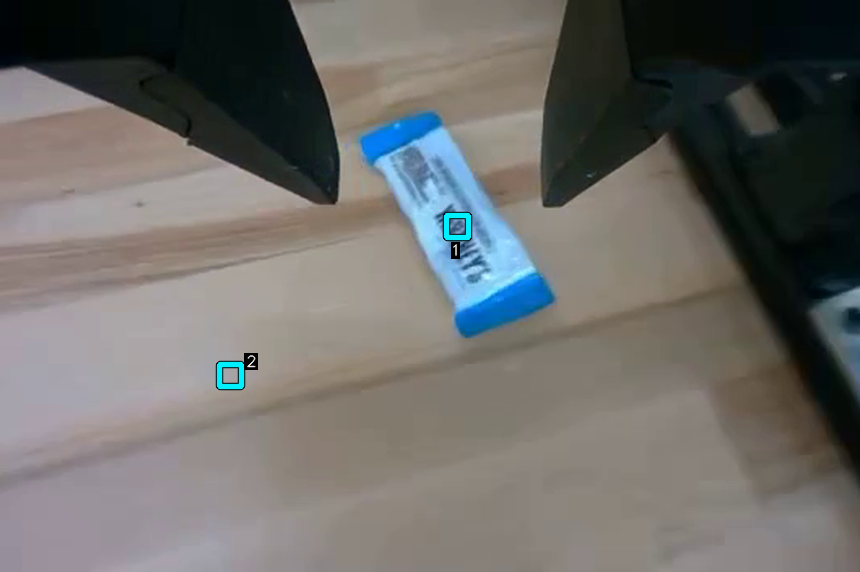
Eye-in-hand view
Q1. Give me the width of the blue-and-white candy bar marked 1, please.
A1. 0.030m

